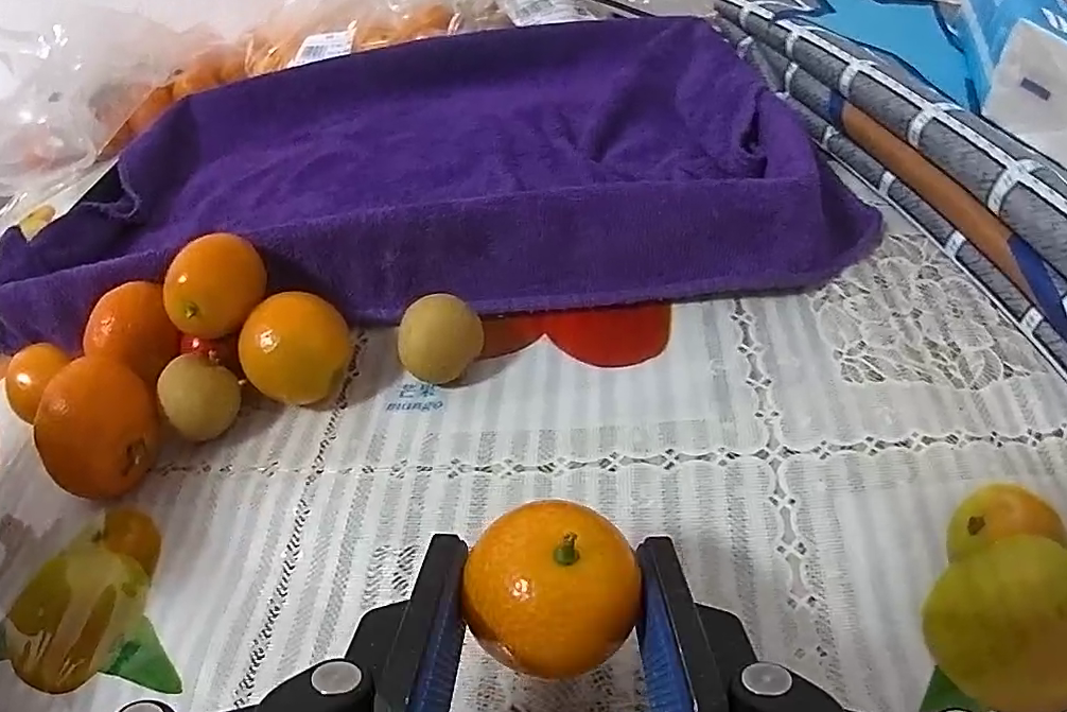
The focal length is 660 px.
Suppose someone stood far beyond both objects, looking straight back toward the camera. Which would be nearer to them, the small orange at pixel <553, 574> or the smaller orange at pixel <35, 363>? Answer: the smaller orange
Suppose this photo were printed on window glass so it reads correctly from indoors. Seen from outdoors, is the smaller orange at pixel <35, 363> to the right or left of the small orange at pixel <553, 574>? Answer: right
If the camera moved only as far as the smaller orange at pixel <35, 363> is away, would it still fall short of the small orange at pixel <553, 574>? Answer: no
If the smaller orange at pixel <35, 363> and the small orange at pixel <553, 574> are sorted by x with reverse=False, which ends up last, the smaller orange at pixel <35, 363> or the small orange at pixel <553, 574>? Answer: the small orange
